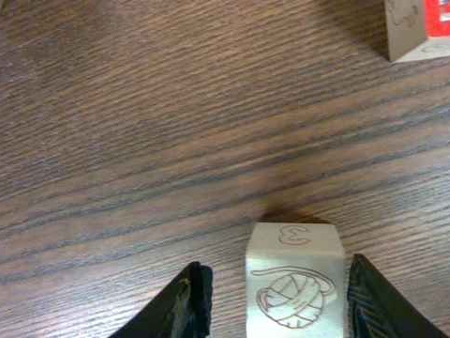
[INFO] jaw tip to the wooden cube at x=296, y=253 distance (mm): 16
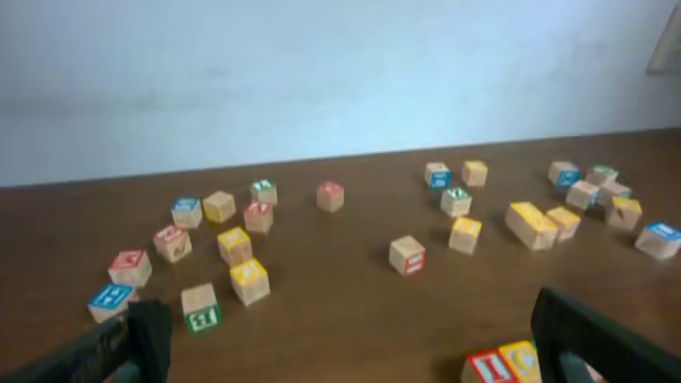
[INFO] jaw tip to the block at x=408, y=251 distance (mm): 315
